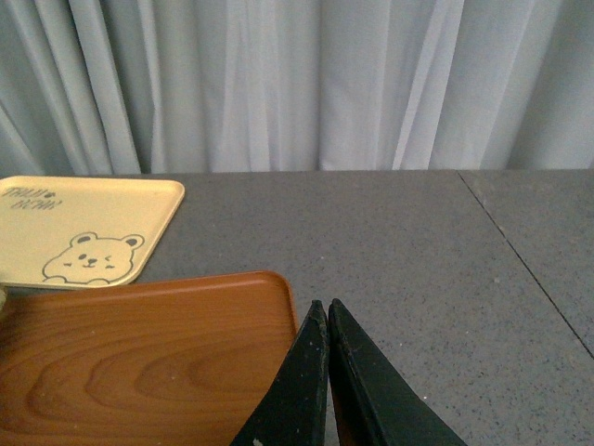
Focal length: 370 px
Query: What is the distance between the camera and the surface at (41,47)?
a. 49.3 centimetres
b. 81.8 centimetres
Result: a.
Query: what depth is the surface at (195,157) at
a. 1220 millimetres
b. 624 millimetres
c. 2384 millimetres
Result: b.
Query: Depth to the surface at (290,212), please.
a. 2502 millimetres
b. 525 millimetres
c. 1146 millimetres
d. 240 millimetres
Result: b.
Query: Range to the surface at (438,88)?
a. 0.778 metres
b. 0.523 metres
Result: b.
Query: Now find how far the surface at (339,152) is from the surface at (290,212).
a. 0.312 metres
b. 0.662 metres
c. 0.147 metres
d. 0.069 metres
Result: c.
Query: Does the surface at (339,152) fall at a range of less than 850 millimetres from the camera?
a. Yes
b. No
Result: a.
